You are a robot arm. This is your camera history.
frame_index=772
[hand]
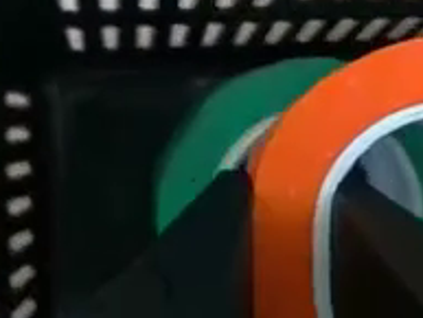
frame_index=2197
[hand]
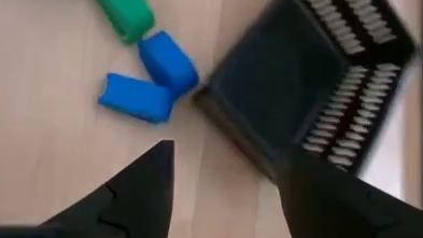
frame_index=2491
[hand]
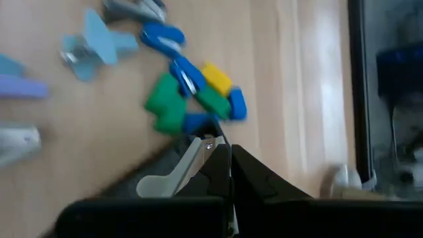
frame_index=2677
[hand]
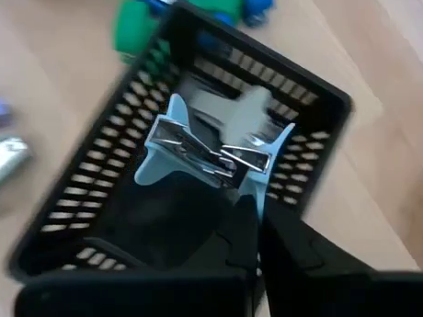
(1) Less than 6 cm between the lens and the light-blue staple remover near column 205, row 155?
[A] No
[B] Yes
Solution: A
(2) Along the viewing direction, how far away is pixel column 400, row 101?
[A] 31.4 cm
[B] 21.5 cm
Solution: B
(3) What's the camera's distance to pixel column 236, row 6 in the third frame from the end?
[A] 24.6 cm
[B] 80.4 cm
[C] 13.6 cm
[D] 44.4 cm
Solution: A
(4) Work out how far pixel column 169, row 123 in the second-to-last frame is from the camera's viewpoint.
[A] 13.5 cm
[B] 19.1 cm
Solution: B
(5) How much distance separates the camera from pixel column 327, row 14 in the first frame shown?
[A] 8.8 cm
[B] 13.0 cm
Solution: B
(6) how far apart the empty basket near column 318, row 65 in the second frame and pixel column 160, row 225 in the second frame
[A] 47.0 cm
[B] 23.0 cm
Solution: B
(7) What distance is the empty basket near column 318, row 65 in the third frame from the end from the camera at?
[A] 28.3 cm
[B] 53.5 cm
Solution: A
